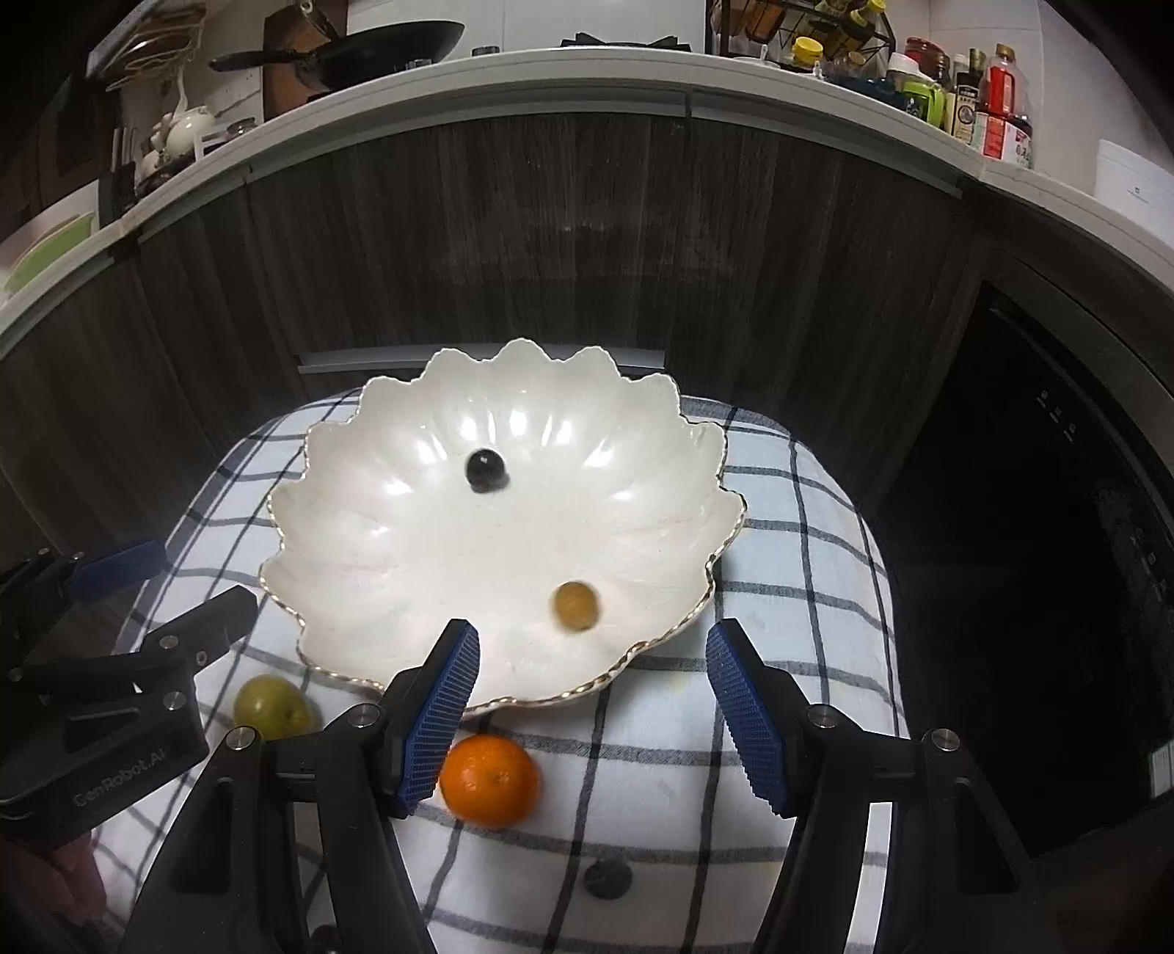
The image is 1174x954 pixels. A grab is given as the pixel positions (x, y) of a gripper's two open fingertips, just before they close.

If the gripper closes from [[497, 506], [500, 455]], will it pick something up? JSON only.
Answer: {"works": true}

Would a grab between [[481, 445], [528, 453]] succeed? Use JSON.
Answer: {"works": false, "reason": "misses"}

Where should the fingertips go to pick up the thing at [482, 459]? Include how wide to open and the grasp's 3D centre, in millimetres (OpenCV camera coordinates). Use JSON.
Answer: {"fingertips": [[463, 459], [515, 502]], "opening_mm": 63, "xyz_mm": [-75, -19, 319]}

